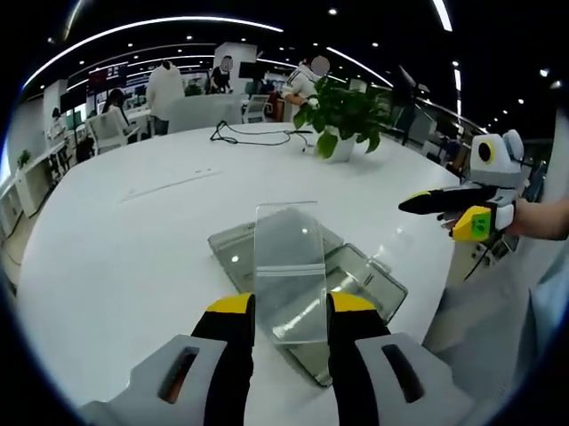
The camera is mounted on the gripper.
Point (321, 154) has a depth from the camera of 0.614 m.
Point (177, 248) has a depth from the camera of 0.254 m.
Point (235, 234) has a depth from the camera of 0.261 m.
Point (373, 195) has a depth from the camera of 0.486 m.
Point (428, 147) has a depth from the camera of 3.709 m.
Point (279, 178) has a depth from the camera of 0.483 m.
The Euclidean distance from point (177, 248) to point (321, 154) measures 0.524 m.
